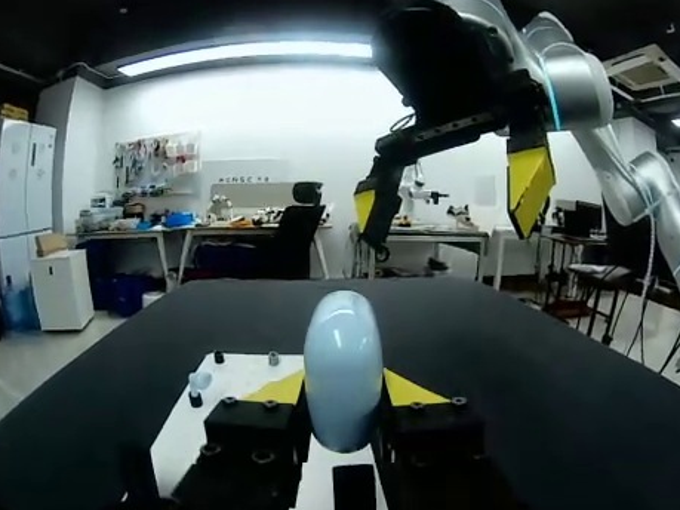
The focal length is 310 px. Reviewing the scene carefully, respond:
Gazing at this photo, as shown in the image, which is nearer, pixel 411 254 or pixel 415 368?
pixel 415 368

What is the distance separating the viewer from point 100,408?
19.8 centimetres

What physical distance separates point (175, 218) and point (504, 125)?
2.87 metres

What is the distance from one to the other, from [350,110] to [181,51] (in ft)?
6.07

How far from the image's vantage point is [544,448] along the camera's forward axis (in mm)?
168

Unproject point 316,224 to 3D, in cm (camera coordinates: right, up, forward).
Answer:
(-16.7, 21.4, 219.9)

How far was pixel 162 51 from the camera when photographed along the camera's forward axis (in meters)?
2.39

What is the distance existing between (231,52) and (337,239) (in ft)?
7.04

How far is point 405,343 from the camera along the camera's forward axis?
0.39 m

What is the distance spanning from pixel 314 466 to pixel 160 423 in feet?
0.45

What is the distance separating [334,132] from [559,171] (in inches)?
109.50

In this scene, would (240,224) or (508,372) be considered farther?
(240,224)

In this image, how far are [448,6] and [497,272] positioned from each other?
3085mm

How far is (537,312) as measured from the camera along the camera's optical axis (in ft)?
1.55

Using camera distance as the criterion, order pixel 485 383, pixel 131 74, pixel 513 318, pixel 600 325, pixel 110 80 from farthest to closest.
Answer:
pixel 110 80, pixel 131 74, pixel 600 325, pixel 513 318, pixel 485 383

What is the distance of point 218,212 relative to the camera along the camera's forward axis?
2.92m

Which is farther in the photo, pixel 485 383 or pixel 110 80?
pixel 110 80

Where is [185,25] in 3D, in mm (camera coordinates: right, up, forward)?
(-1543, 2254, 2192)

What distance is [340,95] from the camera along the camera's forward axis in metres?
2.94

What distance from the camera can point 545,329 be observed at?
15.37 inches

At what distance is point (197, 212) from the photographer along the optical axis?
2948 millimetres

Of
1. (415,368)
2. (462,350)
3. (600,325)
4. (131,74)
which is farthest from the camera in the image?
(131,74)

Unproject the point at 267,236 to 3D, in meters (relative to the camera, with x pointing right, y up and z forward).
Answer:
(-0.605, 0.154, 2.559)
